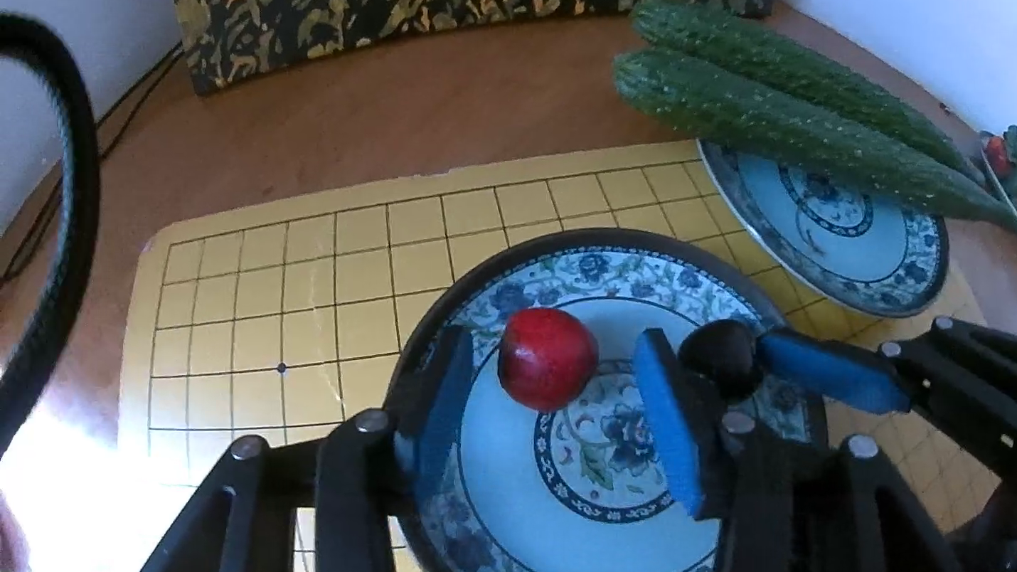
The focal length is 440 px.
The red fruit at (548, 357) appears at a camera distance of 11.5 cm.
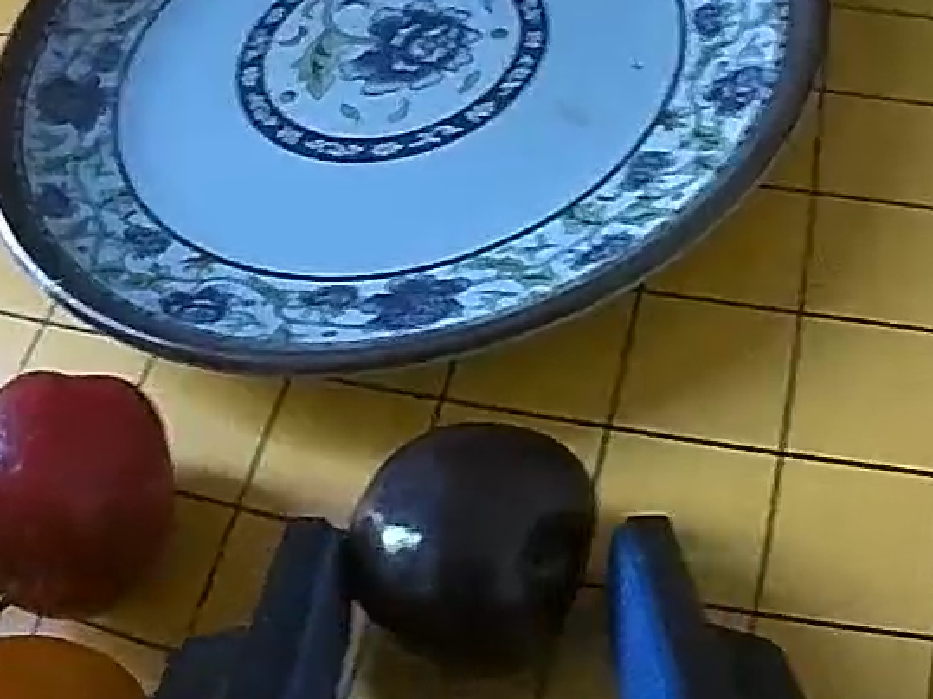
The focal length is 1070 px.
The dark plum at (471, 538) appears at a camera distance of 11.1 cm.
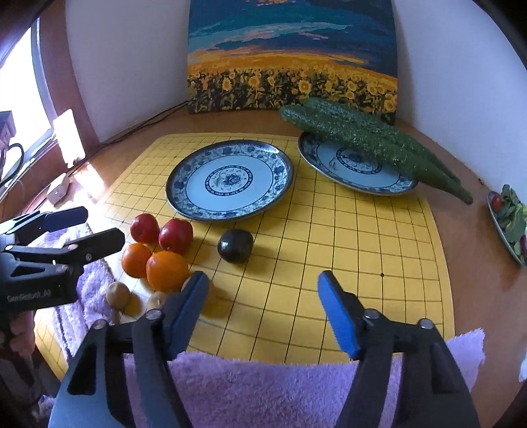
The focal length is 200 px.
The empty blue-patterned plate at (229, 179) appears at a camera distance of 23.2 cm.
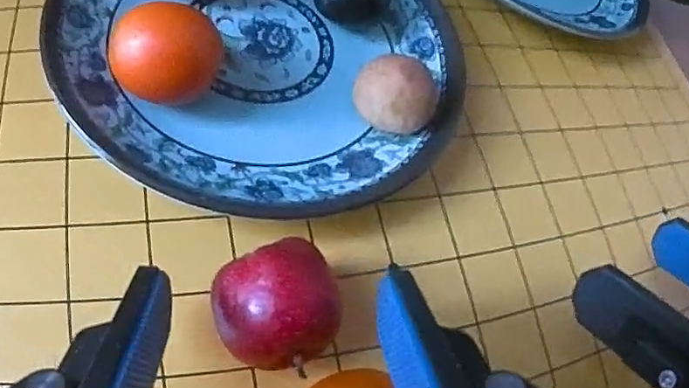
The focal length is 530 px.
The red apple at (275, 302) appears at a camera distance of 11.5 cm.
